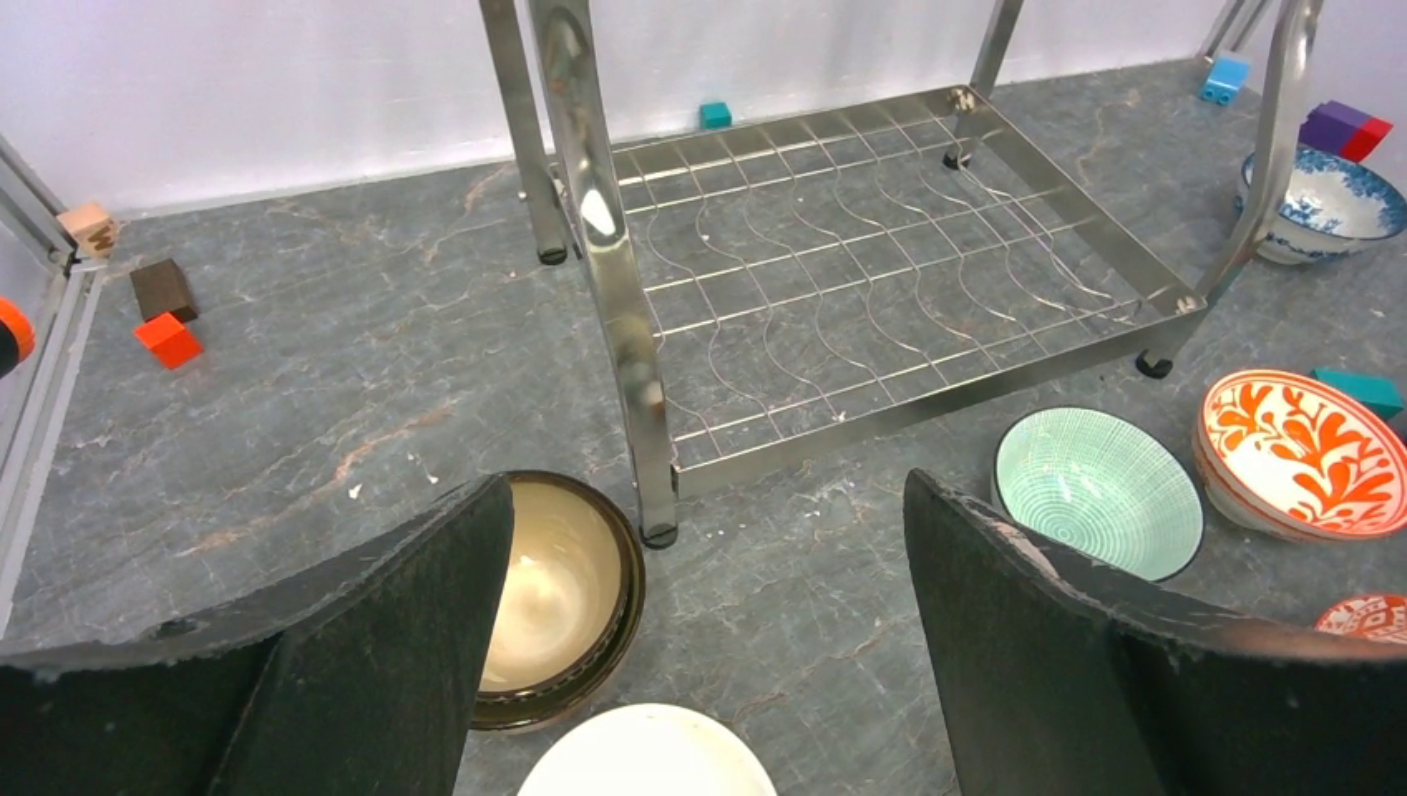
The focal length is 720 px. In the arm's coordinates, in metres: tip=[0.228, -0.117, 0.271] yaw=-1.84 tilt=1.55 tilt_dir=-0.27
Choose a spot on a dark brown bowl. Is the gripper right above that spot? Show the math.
Dark brown bowl: at (556, 599)
Where the gripper would land: (699, 738)
Gap right in the picture: about -0.077 m
Gap up in the picture: about 0.076 m
Picture right, in the arm's axes = (cos(yaw), sin(yaw)) = (cos(-1.84), sin(-1.84)) = (-0.266, -0.964)
Picture up, in the arm's axes = (-sin(yaw), cos(yaw)) = (0.964, -0.266)
Move = gap right * picture right + gap up * picture up = -0.077 * (-0.266, -0.964) + 0.076 * (0.964, -0.266) = (0.094, 0.054) m
Goal = tip + move = (0.228, -0.117) + (0.094, 0.054) = (0.322, -0.063) m
Length of the move = sqrt(0.094^2 + 0.054^2) = 0.108 m
Lined up (within 0.02 m)? 0.108 >= 0.02, so no
